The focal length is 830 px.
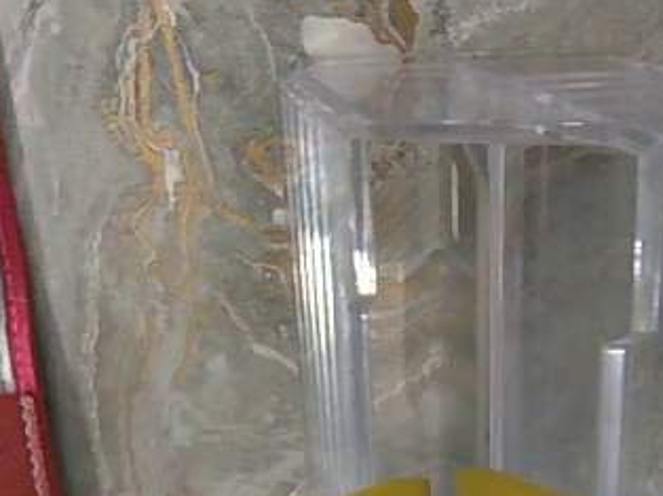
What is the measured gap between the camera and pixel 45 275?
0.541 feet

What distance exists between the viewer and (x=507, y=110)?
0.435 feet

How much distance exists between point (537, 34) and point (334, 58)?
0.035m

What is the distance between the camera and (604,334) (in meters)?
0.154

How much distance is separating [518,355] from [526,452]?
22 millimetres

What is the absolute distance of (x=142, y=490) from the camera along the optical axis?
180 mm

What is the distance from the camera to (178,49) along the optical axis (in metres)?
0.146

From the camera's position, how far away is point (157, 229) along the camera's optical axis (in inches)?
6.23

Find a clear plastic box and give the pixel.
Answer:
[636,108]

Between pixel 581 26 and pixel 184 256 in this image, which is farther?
pixel 184 256

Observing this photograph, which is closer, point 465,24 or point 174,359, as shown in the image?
point 465,24

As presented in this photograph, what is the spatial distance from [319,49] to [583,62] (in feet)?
0.150

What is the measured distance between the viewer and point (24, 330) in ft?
0.541

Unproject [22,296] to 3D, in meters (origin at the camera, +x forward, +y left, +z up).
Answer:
(0.164, 0.058, -0.009)

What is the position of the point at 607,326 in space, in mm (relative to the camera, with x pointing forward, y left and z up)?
(153, -52, -15)

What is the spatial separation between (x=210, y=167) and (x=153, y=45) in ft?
0.078

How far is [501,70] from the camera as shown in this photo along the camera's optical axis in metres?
0.139
